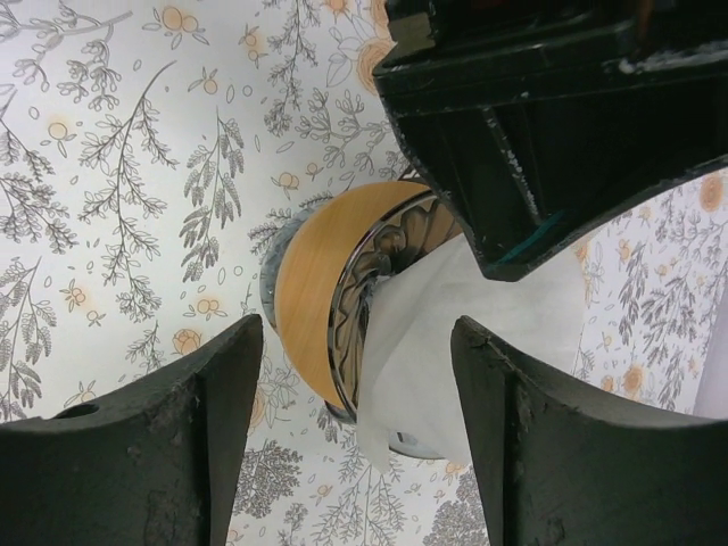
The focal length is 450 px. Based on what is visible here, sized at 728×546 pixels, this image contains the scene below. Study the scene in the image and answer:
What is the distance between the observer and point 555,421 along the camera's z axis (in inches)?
2.85

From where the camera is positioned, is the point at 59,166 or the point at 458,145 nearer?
the point at 458,145

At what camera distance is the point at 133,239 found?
27.2 centimetres

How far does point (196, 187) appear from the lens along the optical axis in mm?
282

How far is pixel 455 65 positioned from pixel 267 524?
1.140ft

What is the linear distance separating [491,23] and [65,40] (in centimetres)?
26.0

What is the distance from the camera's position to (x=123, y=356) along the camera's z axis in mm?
278

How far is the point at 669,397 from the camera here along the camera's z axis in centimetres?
49.9

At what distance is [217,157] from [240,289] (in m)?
0.087

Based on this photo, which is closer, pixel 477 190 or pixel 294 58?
pixel 477 190

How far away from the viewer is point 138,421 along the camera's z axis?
69mm

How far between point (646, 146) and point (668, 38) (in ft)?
0.079

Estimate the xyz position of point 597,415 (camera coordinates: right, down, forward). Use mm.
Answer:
(37, 22, 69)

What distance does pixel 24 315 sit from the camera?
0.838 feet

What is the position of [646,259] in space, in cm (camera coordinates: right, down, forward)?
(29.2, -1.5, 45.4)

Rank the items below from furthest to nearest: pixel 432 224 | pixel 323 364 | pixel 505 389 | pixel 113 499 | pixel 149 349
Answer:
pixel 149 349
pixel 323 364
pixel 432 224
pixel 505 389
pixel 113 499

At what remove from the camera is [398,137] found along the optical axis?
10.4cm
